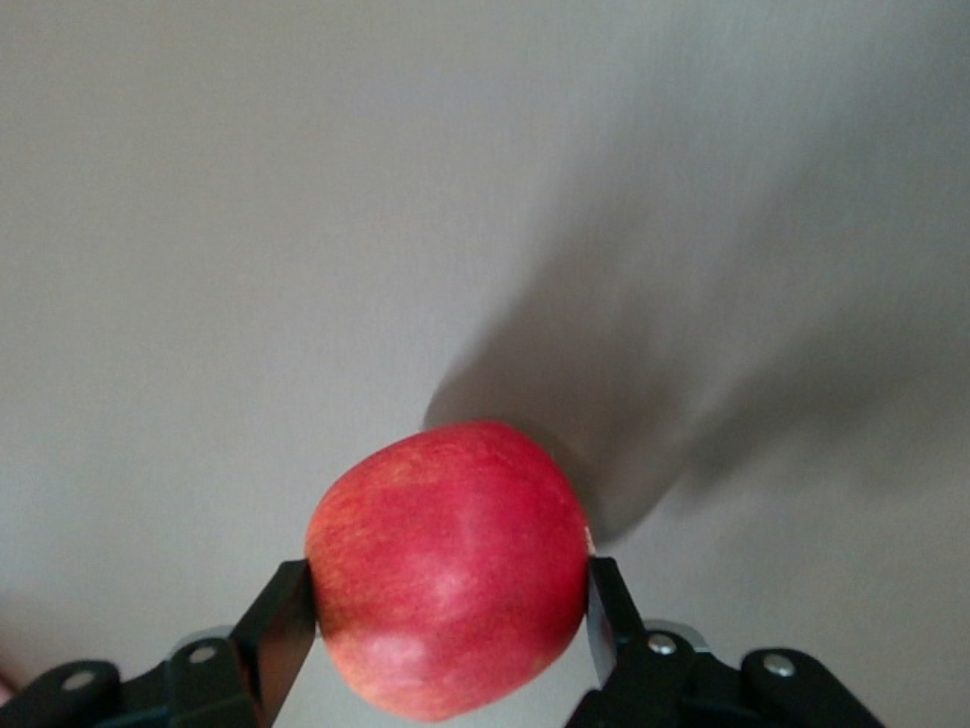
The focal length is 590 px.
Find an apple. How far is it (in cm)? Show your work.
Location: (449, 542)
Edge pixels: (321, 621), (584, 516)
Span in the image = sqrt((584 - 321)^2 + (621 - 516)^2) = 283 px
Physical span ≈ 6.9 cm
Depth = focal length * physical span / span in the image = 590 * 6.9 / 283 = 14.4 cm
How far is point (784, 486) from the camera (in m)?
0.157
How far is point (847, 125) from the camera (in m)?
0.128
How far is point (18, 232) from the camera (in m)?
0.233
